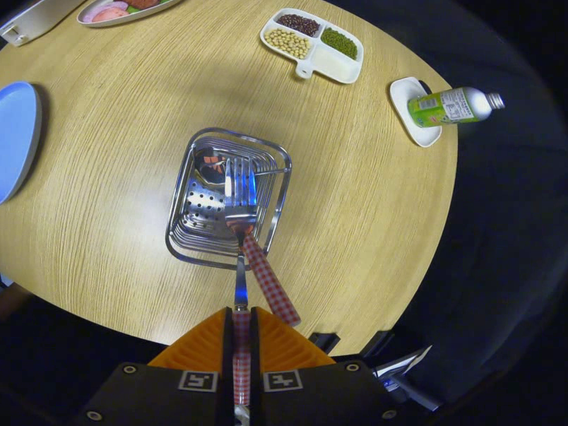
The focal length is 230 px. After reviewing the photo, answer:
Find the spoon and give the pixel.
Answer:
(268, 284)

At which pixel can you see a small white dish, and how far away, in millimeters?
(410, 119), 302 millimeters

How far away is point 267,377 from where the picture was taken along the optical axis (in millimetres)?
64

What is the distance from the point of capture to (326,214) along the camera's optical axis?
0.284 m

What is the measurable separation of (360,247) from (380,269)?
0.066 meters

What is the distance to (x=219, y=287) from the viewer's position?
0.821 feet

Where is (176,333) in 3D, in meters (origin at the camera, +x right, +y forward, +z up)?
(-0.131, 0.238, -0.182)

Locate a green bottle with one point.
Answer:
(452, 107)

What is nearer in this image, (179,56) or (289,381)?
(289,381)

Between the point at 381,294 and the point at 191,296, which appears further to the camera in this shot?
the point at 381,294

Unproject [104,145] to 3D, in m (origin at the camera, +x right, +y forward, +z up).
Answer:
(-0.192, 0.188, 0.089)

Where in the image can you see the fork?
[240, 196]

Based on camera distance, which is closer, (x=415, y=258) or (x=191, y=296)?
(x=191, y=296)

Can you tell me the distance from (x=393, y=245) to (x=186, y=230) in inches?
11.63

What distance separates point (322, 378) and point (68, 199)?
0.297m

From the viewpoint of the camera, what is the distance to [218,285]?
9.83 inches

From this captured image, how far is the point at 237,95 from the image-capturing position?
0.760 feet

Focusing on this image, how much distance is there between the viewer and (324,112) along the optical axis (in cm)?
26.7

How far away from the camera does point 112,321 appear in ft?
0.683

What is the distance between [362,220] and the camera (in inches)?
11.95

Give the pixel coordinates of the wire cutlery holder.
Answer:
(279, 164)

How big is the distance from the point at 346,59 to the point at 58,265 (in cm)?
49.7
